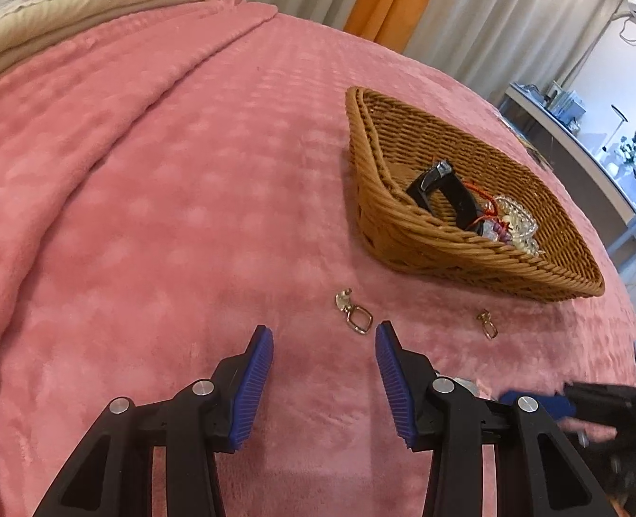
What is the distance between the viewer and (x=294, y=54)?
1.460 feet

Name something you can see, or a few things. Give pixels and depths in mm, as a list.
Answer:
- earring [354, 314]: 155 mm
- basket [426, 239]: 127 mm

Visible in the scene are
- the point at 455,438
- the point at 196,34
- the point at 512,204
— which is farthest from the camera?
the point at 196,34

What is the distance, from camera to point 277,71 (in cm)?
35.1

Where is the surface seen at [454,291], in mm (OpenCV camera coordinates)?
(98, 24, 194)

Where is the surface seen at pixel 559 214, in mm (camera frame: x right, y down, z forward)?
(289, -53, 258)

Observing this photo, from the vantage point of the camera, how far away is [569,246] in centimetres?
23.8

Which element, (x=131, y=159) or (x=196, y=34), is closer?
(x=131, y=159)

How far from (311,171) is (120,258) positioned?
0.494 feet

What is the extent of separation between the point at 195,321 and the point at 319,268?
75 mm

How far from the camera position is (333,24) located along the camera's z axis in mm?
1352

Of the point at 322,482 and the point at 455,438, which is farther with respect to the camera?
the point at 322,482

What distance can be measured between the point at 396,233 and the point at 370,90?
0.17 metres

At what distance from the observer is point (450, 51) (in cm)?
144.0

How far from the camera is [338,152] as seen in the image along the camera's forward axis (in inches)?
9.95

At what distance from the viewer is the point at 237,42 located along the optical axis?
16.23 inches

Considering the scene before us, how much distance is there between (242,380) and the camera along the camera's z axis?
8.4 centimetres

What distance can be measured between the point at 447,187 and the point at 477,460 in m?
0.20
